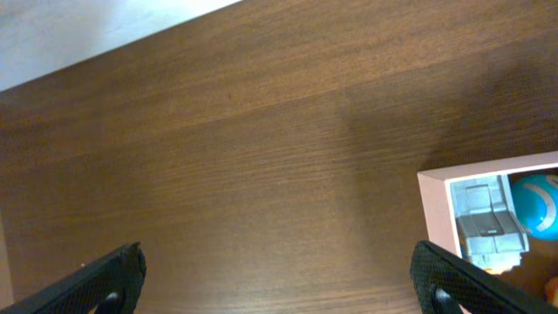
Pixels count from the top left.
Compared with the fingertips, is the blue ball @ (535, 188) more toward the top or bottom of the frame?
Top

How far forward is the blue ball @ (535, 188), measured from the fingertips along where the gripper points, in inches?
5.6 in

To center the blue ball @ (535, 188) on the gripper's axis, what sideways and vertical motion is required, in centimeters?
Right 22.9 cm / down 6.3 cm

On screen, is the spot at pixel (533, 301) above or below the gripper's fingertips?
Below

